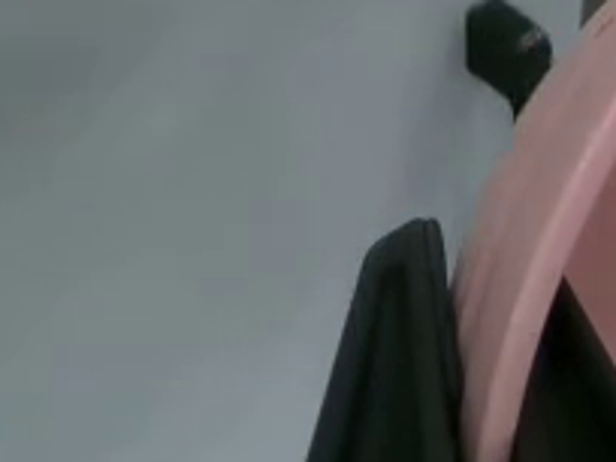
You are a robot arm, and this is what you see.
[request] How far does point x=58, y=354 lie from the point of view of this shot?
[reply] 259 millimeters.
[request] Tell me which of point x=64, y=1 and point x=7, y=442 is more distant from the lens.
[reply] Point x=7, y=442.
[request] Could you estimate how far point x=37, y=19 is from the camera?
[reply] 206 millimeters.
